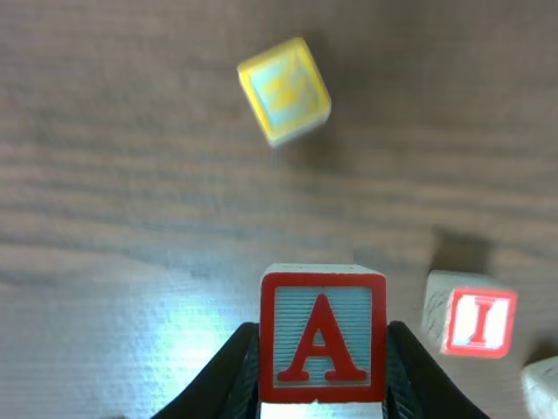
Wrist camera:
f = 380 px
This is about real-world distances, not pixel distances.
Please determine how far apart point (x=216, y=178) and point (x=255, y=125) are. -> approx. 0.032 m
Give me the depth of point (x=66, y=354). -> approx. 0.196 m
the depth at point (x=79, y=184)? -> approx. 0.190 m
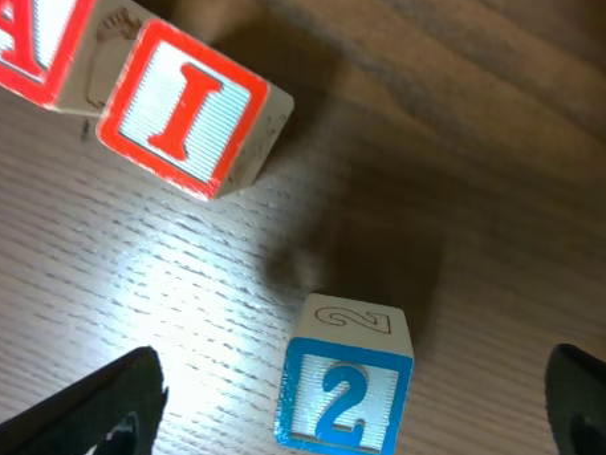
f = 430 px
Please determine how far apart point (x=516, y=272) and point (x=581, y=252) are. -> approx. 0.019 m
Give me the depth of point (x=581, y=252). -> approx. 0.115 m
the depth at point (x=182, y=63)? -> approx. 0.092 m
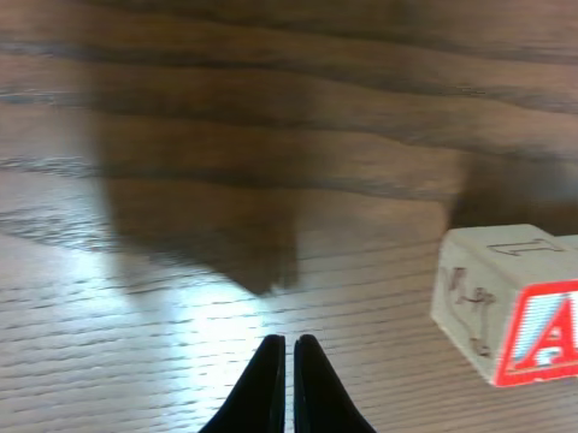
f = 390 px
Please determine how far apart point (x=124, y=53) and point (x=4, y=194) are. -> approx. 0.040 m
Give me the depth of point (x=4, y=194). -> approx. 0.084 m
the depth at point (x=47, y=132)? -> approx. 0.081 m
